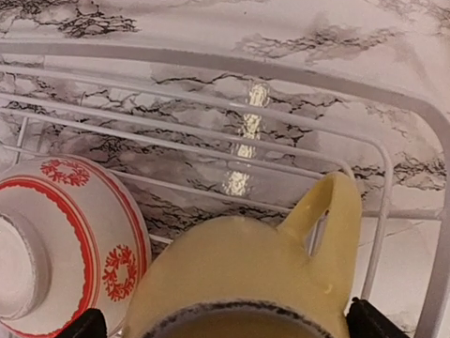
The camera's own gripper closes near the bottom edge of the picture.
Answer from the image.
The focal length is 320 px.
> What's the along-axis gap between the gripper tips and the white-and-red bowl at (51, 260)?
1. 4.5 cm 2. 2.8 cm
2. 2.8 cm
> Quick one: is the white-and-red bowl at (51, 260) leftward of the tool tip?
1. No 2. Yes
2. Yes
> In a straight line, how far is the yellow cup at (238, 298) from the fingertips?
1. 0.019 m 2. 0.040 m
2. 0.040 m
